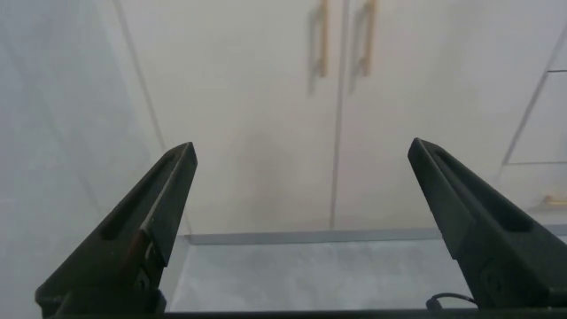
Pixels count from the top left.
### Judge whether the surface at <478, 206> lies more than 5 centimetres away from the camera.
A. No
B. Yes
B.

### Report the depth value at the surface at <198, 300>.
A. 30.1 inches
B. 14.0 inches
A.

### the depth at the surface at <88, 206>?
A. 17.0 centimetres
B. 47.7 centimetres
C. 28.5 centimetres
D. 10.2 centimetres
B.

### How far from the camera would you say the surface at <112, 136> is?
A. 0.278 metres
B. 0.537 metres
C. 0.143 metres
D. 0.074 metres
B.

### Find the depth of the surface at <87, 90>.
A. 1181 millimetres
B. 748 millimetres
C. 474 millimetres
C.

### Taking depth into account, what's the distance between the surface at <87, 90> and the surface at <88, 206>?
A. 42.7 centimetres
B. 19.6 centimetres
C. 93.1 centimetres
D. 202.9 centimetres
B.

